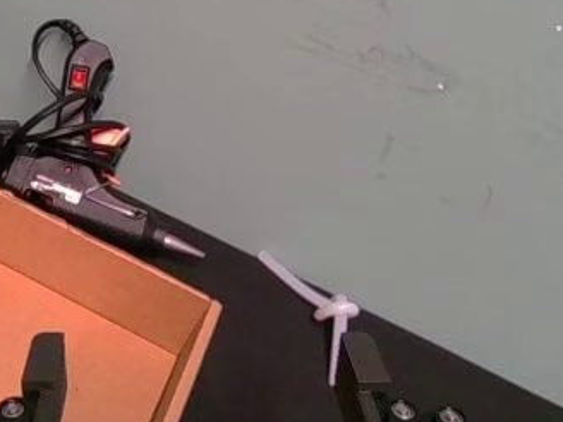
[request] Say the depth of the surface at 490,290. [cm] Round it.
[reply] About 43 centimetres from the camera.
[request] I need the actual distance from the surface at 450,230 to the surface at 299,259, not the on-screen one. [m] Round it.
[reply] Just about 0.09 metres.
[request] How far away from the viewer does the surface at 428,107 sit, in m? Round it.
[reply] Looks like 0.38 metres.
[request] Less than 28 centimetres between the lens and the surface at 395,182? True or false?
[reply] False.
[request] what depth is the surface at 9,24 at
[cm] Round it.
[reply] 40 centimetres or so.
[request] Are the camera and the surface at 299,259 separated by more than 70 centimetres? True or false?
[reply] False.
